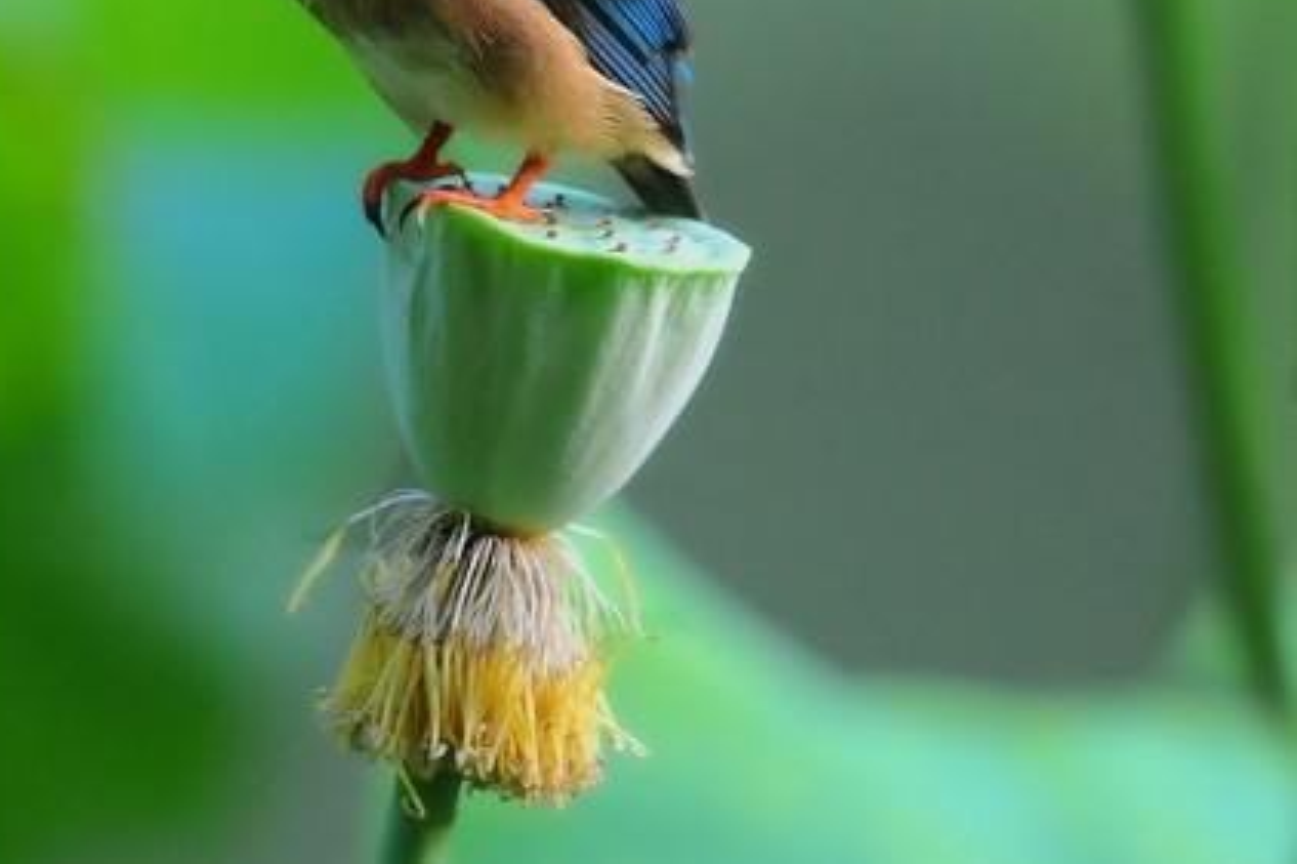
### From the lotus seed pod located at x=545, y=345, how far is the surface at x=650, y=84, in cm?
10.5 centimeters

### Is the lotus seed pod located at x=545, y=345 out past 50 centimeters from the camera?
yes

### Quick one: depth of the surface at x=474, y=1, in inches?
30.9 inches

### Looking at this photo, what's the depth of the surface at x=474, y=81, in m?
0.793 meters

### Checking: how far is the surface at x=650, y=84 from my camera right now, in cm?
81.4 centimeters

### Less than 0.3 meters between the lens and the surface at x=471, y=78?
no

